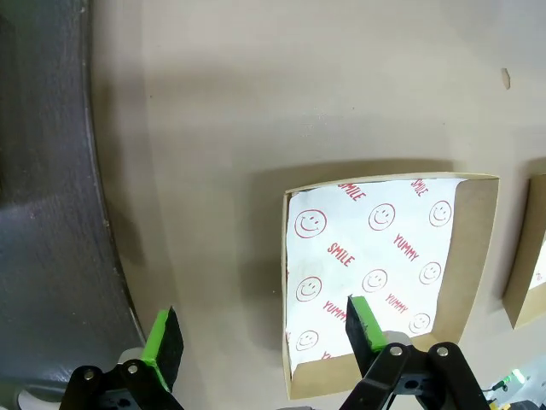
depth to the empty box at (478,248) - 175 mm
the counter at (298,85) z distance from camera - 152 mm
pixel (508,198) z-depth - 195 mm
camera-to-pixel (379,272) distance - 191 mm
